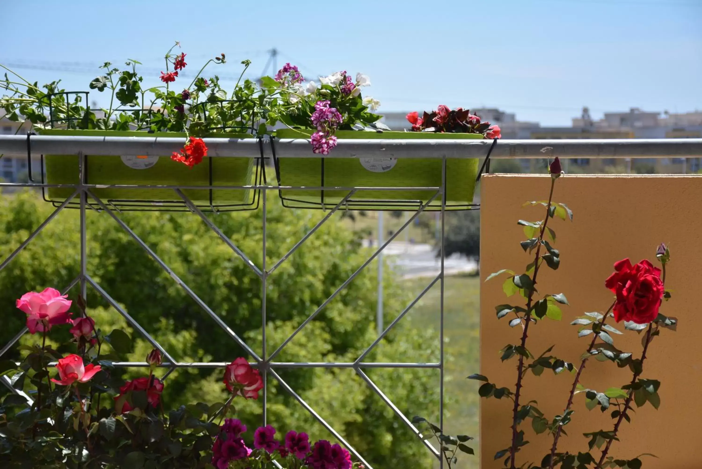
<question>what length is the hanging flower basket seen at column 154, row 177
In cm, please.</question>
<answer>44 cm</answer>
<question>Any idea how far the hanging flower basket seen at column 154, row 177 is from the geranium plant seen at column 320, row 105 in cm?</question>
<answer>38 cm</answer>
<question>To pick up the red rose seen at column 636, row 291, how wide is it across in cm?</question>
<answer>10 cm</answer>
<question>What's your best estimate of how long the geranium plant seen at column 320, row 105 is in cm?</question>
<answer>26 cm</answer>
<question>Estimate the camera's range to the geranium plant seen at column 320, row 105. In cm, please.</question>
<answer>192 cm</answer>
